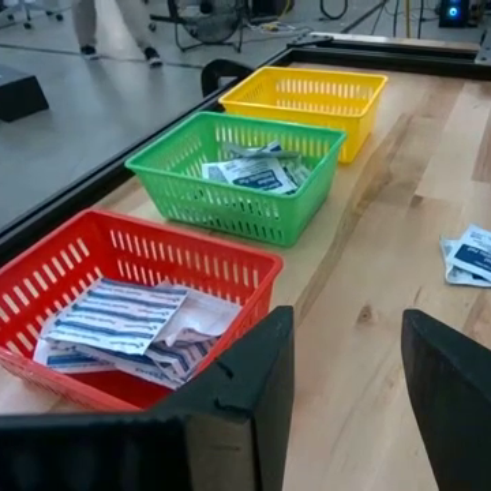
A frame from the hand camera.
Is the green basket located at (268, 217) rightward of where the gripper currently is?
No
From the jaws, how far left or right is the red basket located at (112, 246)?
Left by 14.8 cm
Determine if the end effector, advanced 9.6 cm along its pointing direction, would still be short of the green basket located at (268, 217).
Yes
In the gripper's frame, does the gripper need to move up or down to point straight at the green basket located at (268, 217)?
Down
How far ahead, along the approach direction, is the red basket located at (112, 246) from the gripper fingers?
18.9 cm
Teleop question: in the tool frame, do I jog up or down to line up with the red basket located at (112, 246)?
Down
